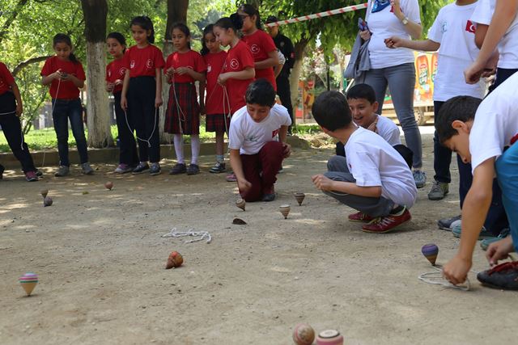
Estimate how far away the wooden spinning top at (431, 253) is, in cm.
343.8
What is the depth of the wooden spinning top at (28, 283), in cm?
332.2
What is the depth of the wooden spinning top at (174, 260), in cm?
375.2
